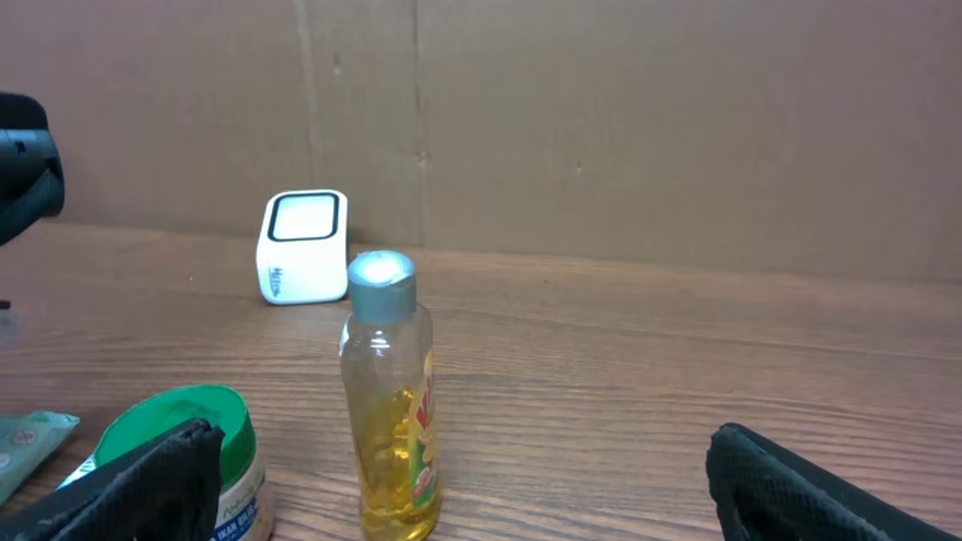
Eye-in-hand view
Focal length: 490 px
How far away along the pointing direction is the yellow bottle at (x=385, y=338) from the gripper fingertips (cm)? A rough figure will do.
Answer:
12cm.
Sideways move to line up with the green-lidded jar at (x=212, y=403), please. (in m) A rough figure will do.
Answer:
Left: 0.14m.
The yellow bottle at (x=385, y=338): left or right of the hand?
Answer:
Left.
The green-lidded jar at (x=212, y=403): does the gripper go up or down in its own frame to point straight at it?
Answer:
Down.
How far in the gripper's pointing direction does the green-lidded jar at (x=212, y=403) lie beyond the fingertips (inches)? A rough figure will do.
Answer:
5in.
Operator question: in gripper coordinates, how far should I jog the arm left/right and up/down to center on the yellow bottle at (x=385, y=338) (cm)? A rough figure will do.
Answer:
Left: 4cm, down: 5cm.
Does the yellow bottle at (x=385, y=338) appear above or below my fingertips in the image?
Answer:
Above.
